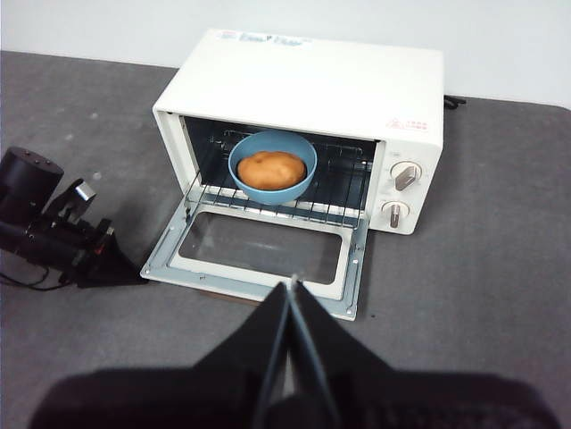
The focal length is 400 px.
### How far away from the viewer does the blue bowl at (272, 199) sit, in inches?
The blue bowl at (272, 199) appears at a camera distance of 20.8 inches.

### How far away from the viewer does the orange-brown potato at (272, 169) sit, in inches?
The orange-brown potato at (272, 169) appears at a camera distance of 20.7 inches.

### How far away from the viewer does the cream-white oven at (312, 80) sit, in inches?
The cream-white oven at (312, 80) appears at a camera distance of 21.0 inches.

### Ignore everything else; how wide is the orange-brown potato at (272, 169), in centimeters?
The real width of the orange-brown potato at (272, 169) is roughly 5.1 centimeters.

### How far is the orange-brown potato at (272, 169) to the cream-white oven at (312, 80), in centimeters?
In the real scene, the orange-brown potato at (272, 169) and the cream-white oven at (312, 80) are separated by 12.9 centimeters, point to point.

